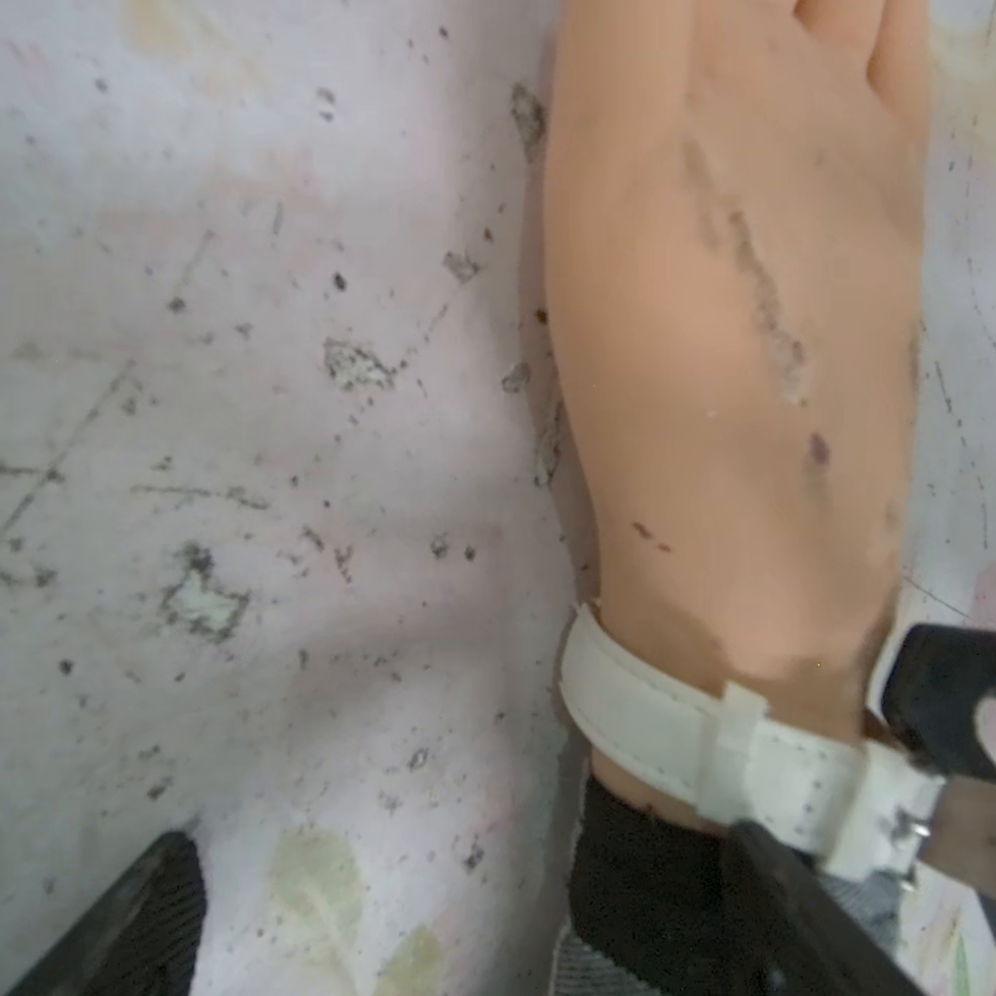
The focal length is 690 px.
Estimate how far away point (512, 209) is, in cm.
11.4
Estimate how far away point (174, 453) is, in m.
0.089
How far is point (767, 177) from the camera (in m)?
0.100
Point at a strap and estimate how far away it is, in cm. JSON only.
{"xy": [844, 800], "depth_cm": 10.0}
